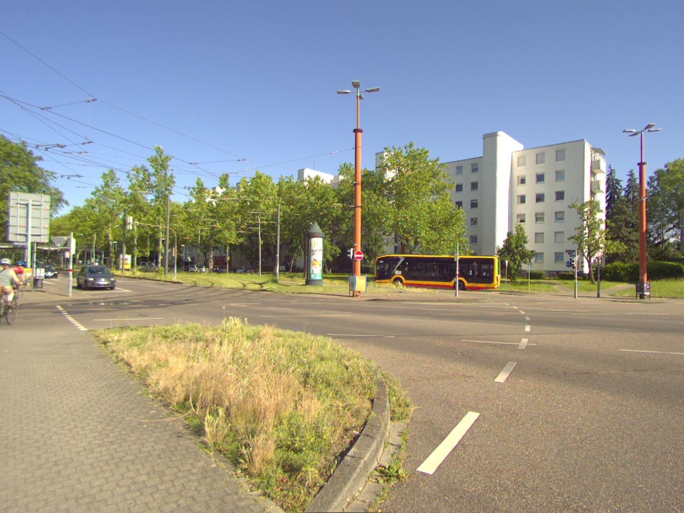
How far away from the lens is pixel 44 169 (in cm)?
6764

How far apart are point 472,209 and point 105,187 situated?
5384 cm

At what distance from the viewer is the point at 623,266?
49693 millimetres

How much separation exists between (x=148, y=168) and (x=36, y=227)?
16878 millimetres

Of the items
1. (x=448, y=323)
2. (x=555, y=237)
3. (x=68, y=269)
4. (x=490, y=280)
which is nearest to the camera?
(x=448, y=323)

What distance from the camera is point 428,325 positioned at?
34.6ft

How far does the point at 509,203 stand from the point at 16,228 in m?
59.0

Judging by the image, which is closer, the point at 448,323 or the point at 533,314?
the point at 448,323

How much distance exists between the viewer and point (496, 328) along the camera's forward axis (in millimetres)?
10219

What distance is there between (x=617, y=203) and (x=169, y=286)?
7615cm

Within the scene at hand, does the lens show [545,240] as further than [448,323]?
Yes

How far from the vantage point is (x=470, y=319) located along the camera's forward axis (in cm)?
1202

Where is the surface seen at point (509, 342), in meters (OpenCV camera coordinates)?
(3.31, 1.62, 8.28)

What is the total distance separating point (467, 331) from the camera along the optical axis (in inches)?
377

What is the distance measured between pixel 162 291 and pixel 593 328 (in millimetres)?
21249

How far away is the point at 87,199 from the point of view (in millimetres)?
56822

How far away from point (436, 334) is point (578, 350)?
8.59 ft

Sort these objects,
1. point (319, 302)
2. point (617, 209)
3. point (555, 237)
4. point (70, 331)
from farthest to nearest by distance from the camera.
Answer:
point (617, 209)
point (555, 237)
point (319, 302)
point (70, 331)

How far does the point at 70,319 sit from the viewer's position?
10.6 m

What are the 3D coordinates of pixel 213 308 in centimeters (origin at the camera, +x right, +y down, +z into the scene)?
(-440, 171, 1440)

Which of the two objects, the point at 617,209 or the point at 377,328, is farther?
the point at 617,209

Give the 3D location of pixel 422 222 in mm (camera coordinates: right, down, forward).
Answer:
(8910, -3671, 46705)

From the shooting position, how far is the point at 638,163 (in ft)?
106
